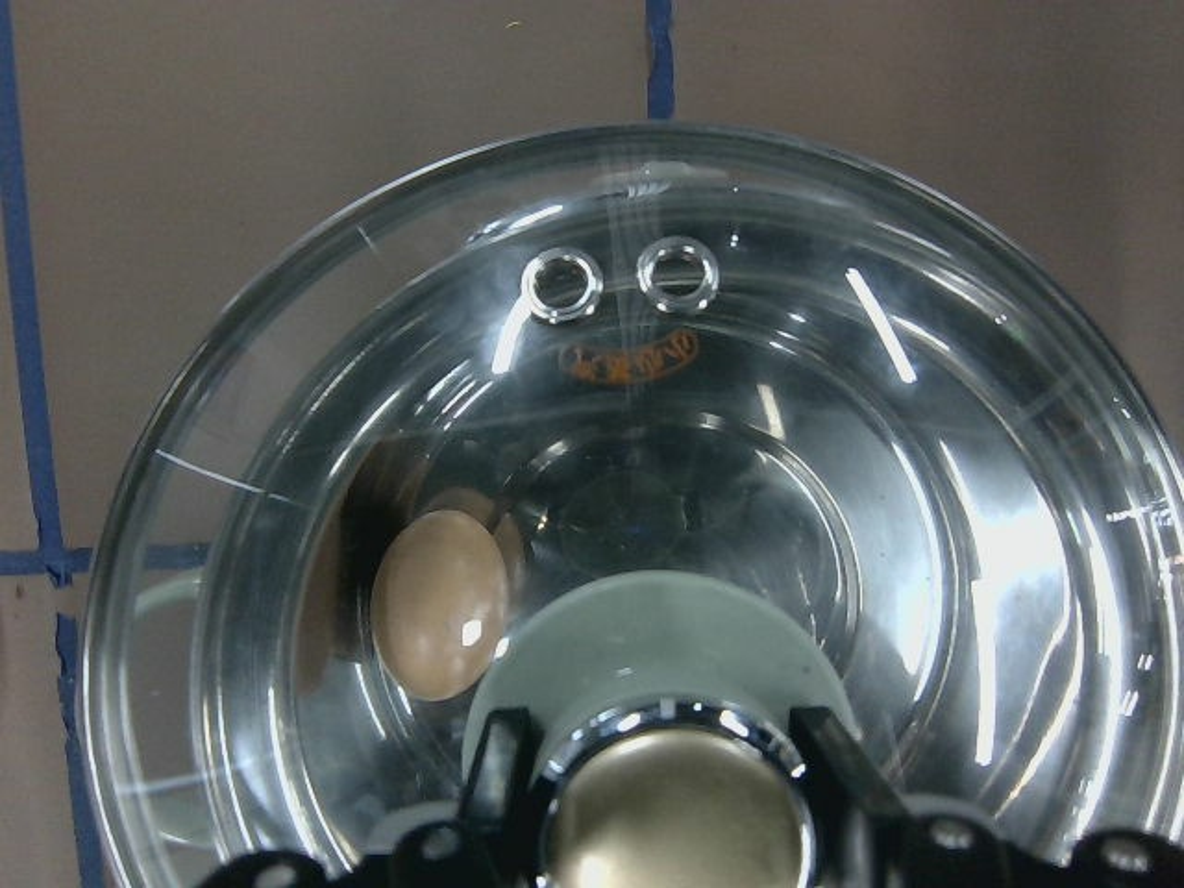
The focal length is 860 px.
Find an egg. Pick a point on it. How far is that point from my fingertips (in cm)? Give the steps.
Where the fingertips would meet: at (661, 759), depth ≈ 16.0 cm
Egg: at (441, 583), depth ≈ 25.6 cm
Forward = object depth - fingertip depth = 25.6 - 16.0 = 9.6 cm
Right of the fingertips ≈ -5.9 cm
Down from the fingertips ≈ -1.6 cm
Straight-line distance = √(forward² + right² + down²) = √(9.6² + (-5.9)² + (-1.6)²) = 11.4 cm
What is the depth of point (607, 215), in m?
0.21
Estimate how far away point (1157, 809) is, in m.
0.19
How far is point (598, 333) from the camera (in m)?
0.24
